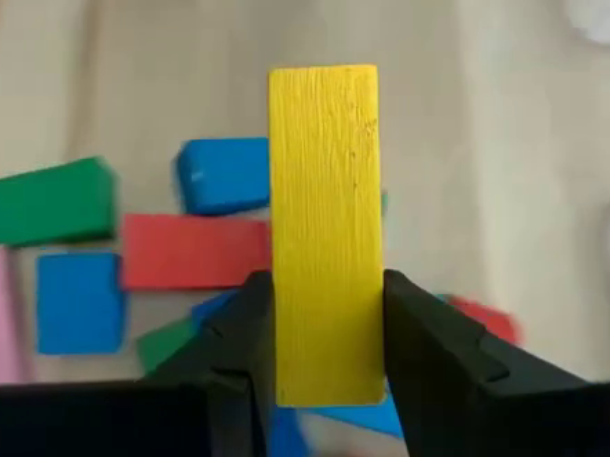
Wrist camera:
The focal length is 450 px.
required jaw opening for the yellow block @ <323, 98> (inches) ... 0.9
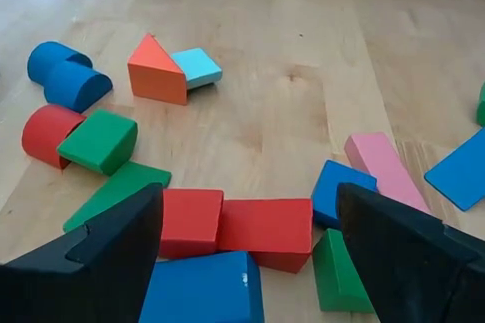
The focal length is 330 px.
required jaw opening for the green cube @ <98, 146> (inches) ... 1.4
